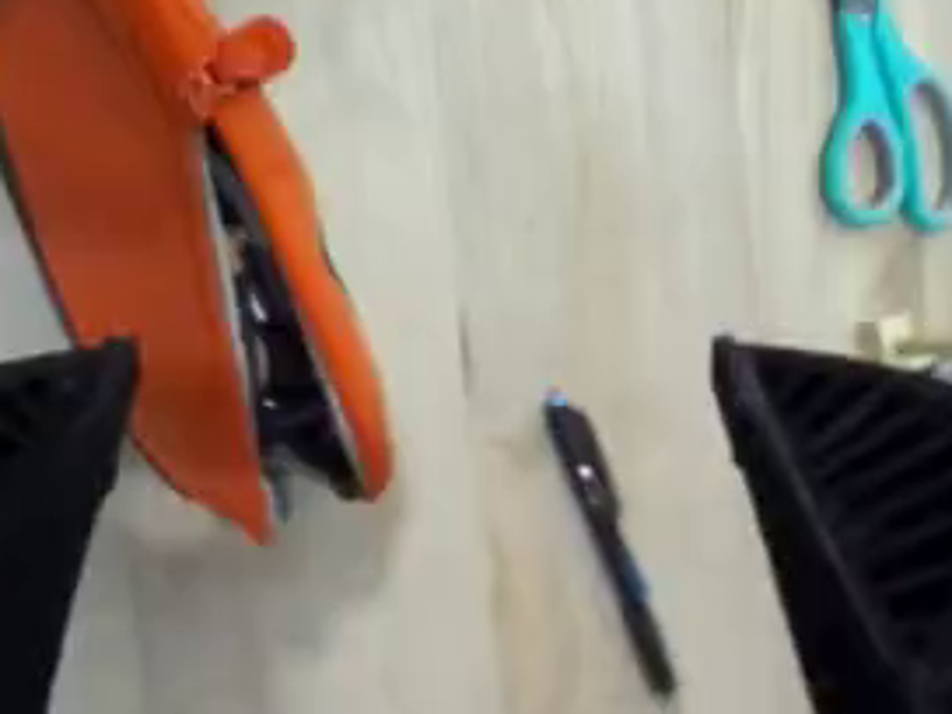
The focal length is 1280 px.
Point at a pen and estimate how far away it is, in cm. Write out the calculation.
Pixel: (565, 421)
Opposite edges: (558, 394), (672, 699)
Size in the image = √((672 − 558)² + (699 − 394)²) = 326 px
Real size ≈ 13.7 cm
Distance from the camera = focal length × real size / size in the image = 1280 × 13.7 / 326 = 53.8 cm
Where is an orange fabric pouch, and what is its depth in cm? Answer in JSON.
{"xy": [162, 190], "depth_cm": 37.1}
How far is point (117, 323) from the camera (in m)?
0.396
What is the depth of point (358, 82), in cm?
48.2
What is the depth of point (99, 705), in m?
0.443
